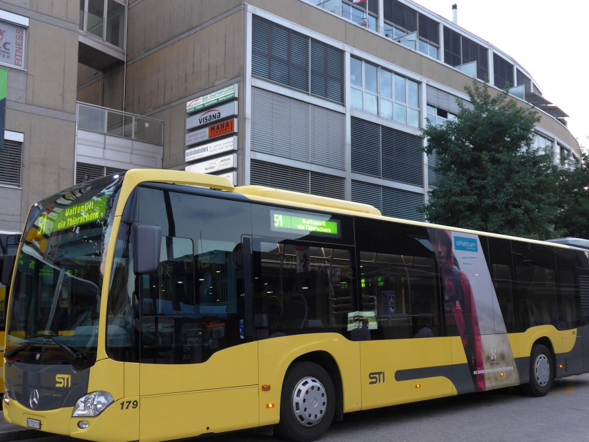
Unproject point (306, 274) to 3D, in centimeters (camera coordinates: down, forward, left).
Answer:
(66, 797, -14)

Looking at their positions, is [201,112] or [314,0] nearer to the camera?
[201,112]

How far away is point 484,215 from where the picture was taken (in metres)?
22.1

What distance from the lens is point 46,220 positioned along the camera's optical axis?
7297 millimetres

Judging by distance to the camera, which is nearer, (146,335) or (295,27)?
(146,335)

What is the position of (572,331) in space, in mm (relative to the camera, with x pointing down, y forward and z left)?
(2222, 12925, -5582)

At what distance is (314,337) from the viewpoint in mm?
7861

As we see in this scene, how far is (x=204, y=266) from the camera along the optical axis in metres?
6.89

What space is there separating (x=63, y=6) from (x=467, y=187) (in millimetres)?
14393

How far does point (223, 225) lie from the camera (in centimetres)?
722

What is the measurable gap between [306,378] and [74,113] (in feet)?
51.1

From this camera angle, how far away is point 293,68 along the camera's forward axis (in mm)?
22960

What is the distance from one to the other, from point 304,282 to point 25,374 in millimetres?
3277

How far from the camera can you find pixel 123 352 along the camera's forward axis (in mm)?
6129

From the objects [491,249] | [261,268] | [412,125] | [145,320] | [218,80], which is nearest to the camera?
[145,320]

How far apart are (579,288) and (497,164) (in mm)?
9497

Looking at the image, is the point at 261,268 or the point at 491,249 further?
the point at 491,249

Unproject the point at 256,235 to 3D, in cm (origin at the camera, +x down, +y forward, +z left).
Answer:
(17, 754, 44)

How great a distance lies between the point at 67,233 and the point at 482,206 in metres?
17.4

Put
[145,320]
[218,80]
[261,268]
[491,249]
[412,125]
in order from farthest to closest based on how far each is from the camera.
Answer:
[412,125] > [218,80] > [491,249] > [261,268] > [145,320]

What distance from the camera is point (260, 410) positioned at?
715 cm

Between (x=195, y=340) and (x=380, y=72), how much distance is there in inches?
852

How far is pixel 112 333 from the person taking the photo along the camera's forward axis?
20.1 ft
